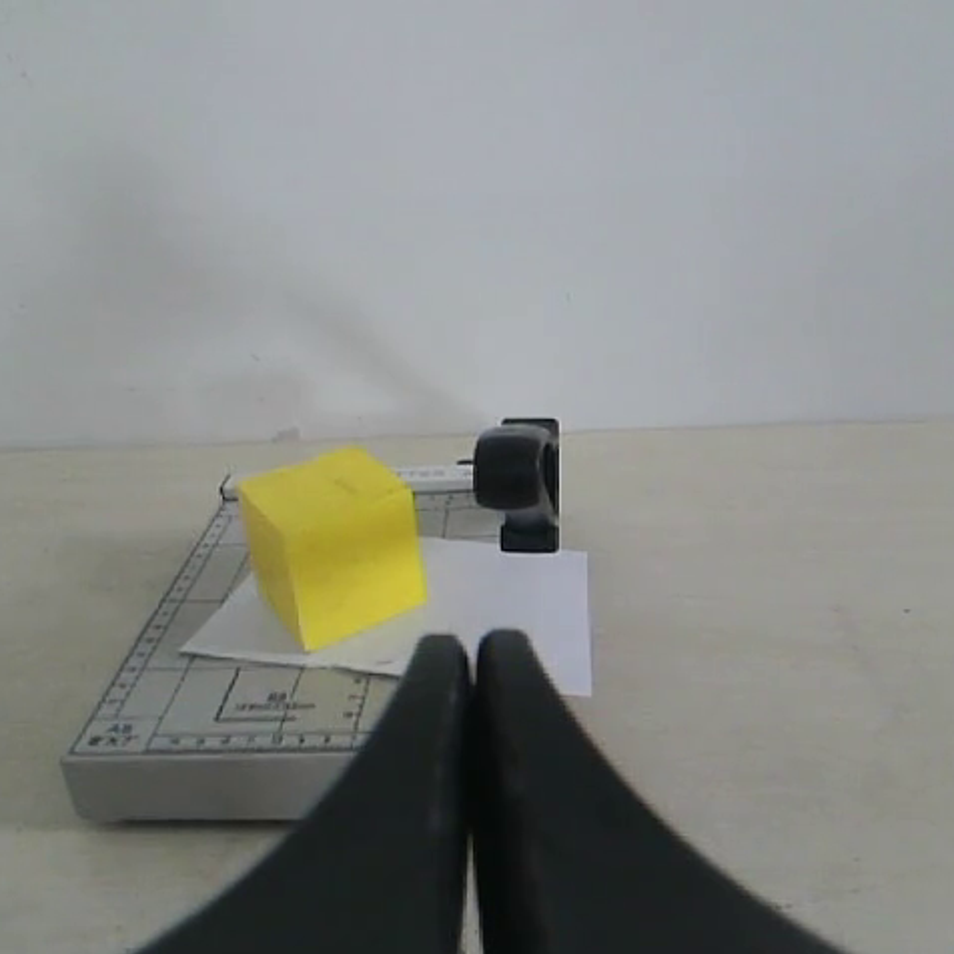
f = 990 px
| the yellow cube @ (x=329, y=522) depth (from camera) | 41.9cm. |
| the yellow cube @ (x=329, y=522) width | 8.0cm. |
